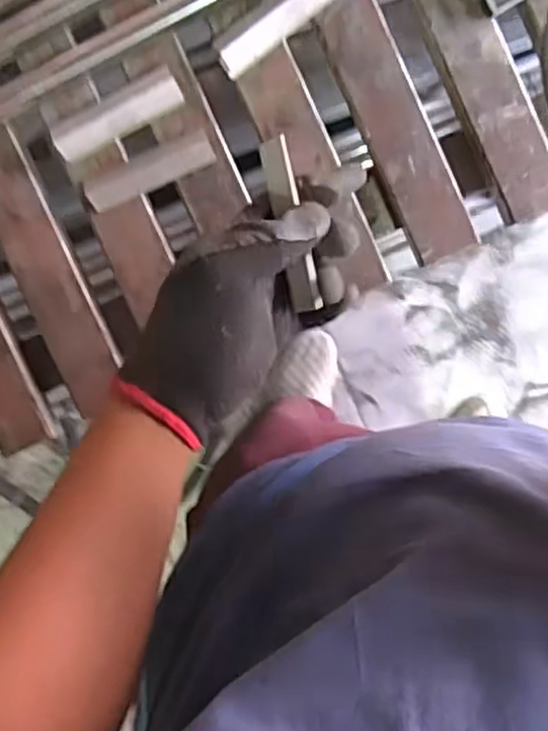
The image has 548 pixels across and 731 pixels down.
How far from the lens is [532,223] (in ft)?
4.53

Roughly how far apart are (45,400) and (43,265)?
4.54 inches

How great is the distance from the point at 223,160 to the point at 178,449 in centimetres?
25.6

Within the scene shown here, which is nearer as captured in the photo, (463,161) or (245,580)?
(245,580)

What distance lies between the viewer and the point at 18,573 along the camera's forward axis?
365 mm

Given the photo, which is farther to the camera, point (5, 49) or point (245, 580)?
point (5, 49)

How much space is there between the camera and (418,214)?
554mm

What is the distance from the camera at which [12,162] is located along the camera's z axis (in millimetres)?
566

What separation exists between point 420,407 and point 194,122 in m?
0.99

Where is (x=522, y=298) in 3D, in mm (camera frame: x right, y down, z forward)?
(498, -136, 1407)

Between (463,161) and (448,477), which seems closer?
(448,477)

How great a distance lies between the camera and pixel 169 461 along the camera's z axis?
405 mm

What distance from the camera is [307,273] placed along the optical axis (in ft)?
1.39

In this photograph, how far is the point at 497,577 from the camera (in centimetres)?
29.5

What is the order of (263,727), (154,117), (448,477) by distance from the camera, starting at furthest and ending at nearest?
(154,117)
(448,477)
(263,727)

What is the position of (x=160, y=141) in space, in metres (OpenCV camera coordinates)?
(-0.090, -0.180, 0.562)

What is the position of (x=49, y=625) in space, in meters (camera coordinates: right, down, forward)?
(-0.113, 0.130, 0.361)

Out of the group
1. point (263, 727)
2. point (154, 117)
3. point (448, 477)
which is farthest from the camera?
point (154, 117)

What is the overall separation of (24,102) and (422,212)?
1.058 feet

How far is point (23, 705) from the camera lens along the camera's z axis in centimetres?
34.8

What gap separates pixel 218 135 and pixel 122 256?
0.12 m

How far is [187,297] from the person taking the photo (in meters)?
0.38

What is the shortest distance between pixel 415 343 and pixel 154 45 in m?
0.98
